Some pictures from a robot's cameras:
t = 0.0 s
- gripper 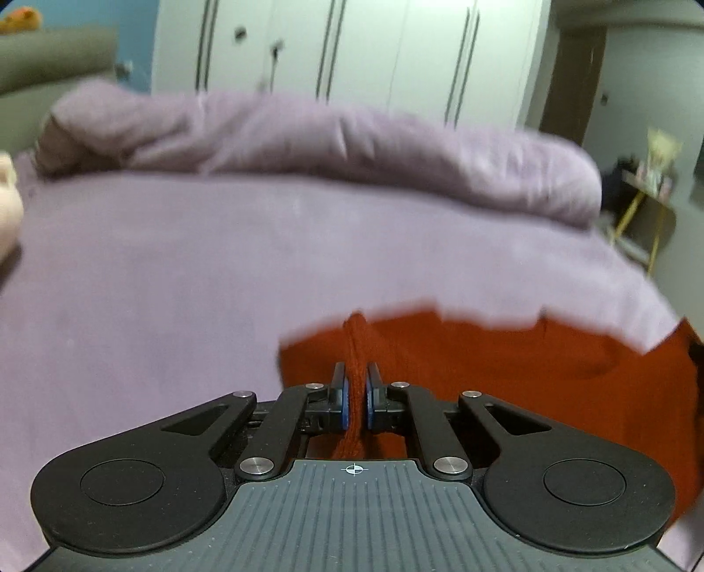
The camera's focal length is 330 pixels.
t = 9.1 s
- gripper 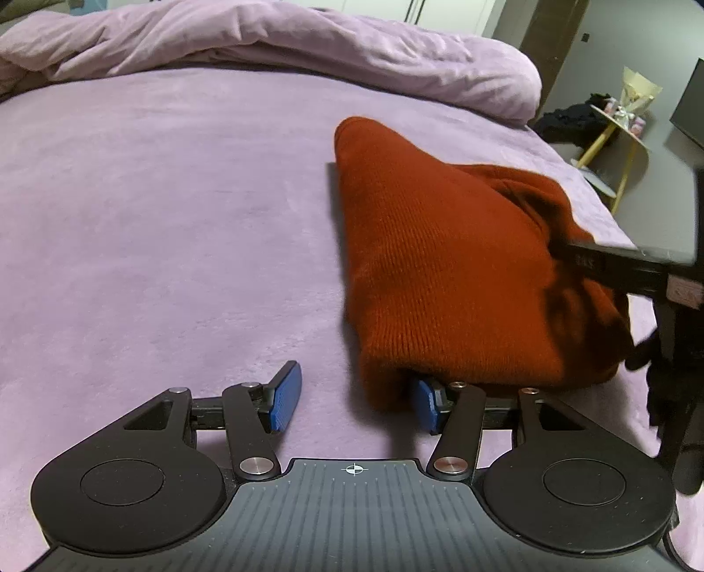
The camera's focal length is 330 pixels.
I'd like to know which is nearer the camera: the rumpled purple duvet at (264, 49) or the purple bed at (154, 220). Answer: Going with the purple bed.
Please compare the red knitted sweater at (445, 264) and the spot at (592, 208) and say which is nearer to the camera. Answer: I'd say the red knitted sweater at (445, 264).
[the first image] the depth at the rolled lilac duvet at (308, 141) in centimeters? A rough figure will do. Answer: It's roughly 64 cm from the lens.
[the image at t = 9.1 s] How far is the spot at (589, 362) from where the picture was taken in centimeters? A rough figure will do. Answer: 17 cm from the camera.
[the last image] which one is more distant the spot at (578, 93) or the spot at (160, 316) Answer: Probably the spot at (578, 93).
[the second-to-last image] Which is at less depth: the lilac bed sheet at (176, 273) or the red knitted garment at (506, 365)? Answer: The red knitted garment sits closer.
